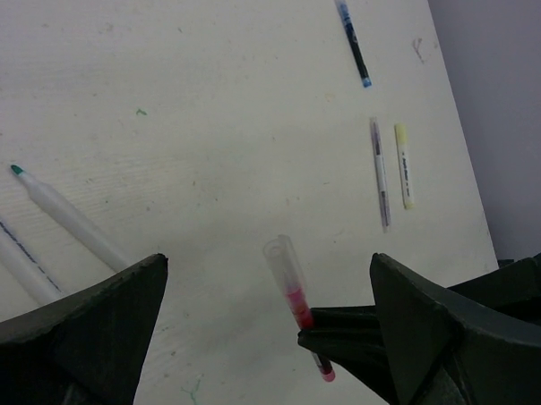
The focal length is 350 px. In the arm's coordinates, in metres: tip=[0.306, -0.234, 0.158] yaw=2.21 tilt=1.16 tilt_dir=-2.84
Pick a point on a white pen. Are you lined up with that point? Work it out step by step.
White pen: pixel (42, 193)
Spot straight below the gripper: (157, 264)
Error right in the image ~ -0.078 m
Error up in the image ~ 0.044 m
Image right, in the arm's axes = (cos(yaw), sin(yaw)) = (cos(2.21), sin(2.21)) = (-0.597, 0.803)
Image up, in the arm's axes = (-sin(yaw), cos(yaw)) = (-0.803, -0.597)
Move = error right * image right + error up * image up = -0.078 * (-0.597, 0.803) + 0.044 * (-0.803, -0.597) = (0.011, -0.089) m
Target = tip + move = (0.306, -0.234) + (0.011, -0.089) = (0.317, -0.323) m
Distance to move = sqrt(0.011**2 + (-0.089)**2) = 0.090 m
Lined up (within 0.02 m)? 0.090 >= 0.02, so no
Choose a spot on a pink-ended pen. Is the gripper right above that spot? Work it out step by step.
Pink-ended pen: pixel (283, 249)
Spot straight below the gripper: (157, 264)
Error right in the image ~ 0.115 m
Error up in the image ~ 0.017 m
Image right, in the arm's axes = (cos(yaw), sin(yaw)) = (cos(2.21), sin(2.21)) = (-0.597, 0.803)
Image up, in the arm's axes = (-sin(yaw), cos(yaw)) = (-0.803, -0.597)
Move = error right * image right + error up * image up = 0.115 * (-0.597, 0.803) + 0.017 * (-0.803, -0.597) = (-0.082, 0.082) m
Target = tip + move = (0.306, -0.234) + (-0.082, 0.082) = (0.224, -0.152) m
Distance to move = sqrt((-0.082)**2 + 0.082**2) = 0.116 m
Lined up (within 0.02 m)? 0.116 >= 0.02, so no
